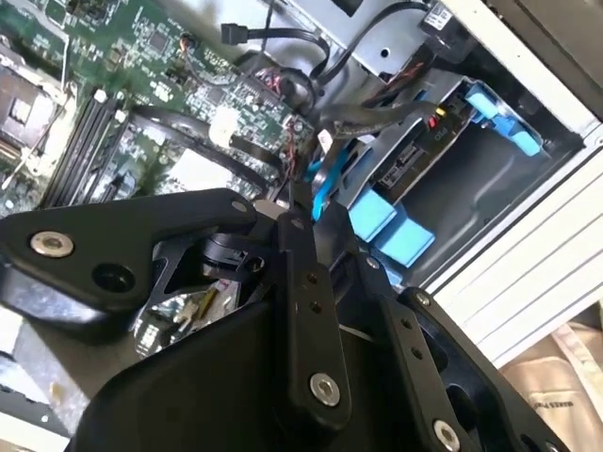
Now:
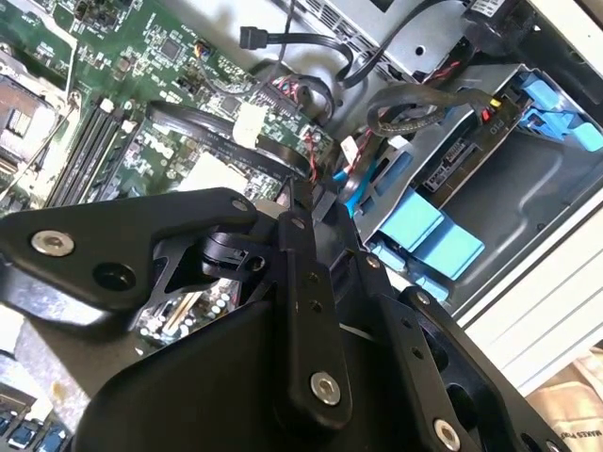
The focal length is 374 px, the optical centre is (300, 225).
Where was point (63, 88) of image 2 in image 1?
[59, 79]
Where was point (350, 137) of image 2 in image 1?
[325, 131]
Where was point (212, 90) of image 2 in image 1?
[198, 82]
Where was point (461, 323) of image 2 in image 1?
hidden
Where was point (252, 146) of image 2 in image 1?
[227, 145]
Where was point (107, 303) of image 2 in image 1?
on the gripper
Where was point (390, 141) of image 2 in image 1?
[359, 138]
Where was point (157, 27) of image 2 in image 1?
[145, 20]
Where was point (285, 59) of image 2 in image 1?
[269, 50]
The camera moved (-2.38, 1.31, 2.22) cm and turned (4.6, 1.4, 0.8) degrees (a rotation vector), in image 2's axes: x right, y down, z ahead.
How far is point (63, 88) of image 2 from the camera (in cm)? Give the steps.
In image 1: (59, 79)
Lens distortion: small
Without the rotation = (59, 79) rotated by (-4.6, -1.4, -0.8) degrees = (51, 114)
Shift in y = 114 - 88 = 26 px
Pixels from centre = 114 - 225 = -111 px
Depth = (focal length · move down - pixels from centre · move ahead) / shift = (374 · 1.31 - (-111) · 2.22) / 26 = (489.94 - (-246.42)) / 26 = 736.36 / 26 = 28.3 cm
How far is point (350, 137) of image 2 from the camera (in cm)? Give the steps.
In image 1: (325, 131)
Lens distortion: small
Without the rotation = (325, 131) rotated by (-4.6, -1.4, -0.8) degrees = (314, 162)
Shift in x = 314 - 350 = -36 px
Pixels from centre = 314 - 300 = 14 px
Depth = (focal length · move right - pixels from centre · move ahead) / shift = (374 · (-2.38) - 14 · 2.22) / (-36) = (-890.12 - 31.08) / (-36) = -921.2 / (-36) = 25.6 cm
